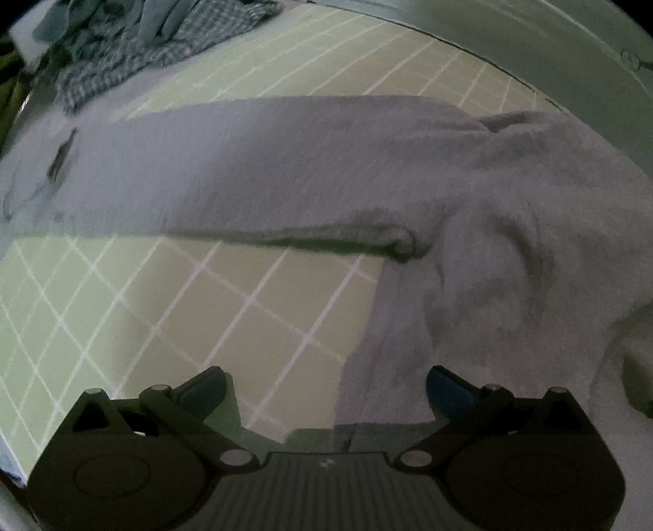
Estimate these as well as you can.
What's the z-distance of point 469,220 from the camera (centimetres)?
approximately 14.9 cm
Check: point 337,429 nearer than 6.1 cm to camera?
no
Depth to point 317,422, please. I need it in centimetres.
approximately 13.0 cm
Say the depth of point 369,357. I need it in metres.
approximately 0.139 m
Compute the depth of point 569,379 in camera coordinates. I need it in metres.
approximately 0.123 m
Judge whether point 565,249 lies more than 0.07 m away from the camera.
yes
